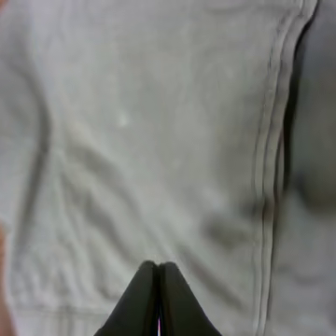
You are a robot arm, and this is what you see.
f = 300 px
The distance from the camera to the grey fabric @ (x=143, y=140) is 18 cm.
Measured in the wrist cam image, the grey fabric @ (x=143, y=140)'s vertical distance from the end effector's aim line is 1 cm up.
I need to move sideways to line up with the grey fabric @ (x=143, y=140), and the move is 1 cm left.
